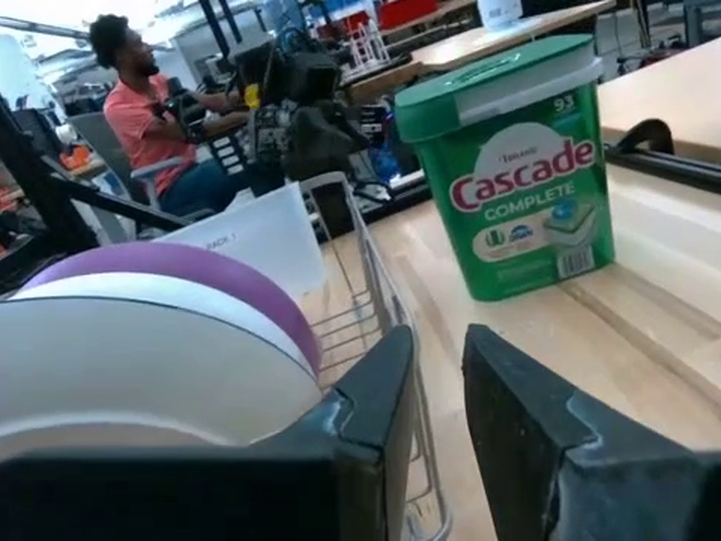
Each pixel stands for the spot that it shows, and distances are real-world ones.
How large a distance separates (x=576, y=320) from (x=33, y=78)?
15.509 ft

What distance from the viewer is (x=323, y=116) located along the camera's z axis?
1.870ft

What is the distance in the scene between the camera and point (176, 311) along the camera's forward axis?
0.180m

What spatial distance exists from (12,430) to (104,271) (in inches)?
4.88

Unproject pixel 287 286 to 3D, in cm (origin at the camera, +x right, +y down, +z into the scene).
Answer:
(-7.3, 1.6, 50.3)

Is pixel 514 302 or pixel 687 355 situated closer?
pixel 687 355

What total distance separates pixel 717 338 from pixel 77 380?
0.346 metres

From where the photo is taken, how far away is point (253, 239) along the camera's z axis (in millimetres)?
482

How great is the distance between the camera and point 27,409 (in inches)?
6.05

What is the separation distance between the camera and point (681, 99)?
76.9 centimetres

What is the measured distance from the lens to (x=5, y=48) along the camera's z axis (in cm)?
383.8

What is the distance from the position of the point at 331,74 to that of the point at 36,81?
4.352 meters

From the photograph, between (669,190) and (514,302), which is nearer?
(514,302)

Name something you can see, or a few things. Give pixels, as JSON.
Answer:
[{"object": "person", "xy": [138, 104]}]

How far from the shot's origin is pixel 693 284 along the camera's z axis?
1.143 feet

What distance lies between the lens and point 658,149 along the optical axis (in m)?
0.618

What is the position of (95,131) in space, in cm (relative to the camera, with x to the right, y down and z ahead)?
(-144.4, -76.1, 274.3)

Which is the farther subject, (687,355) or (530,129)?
(530,129)
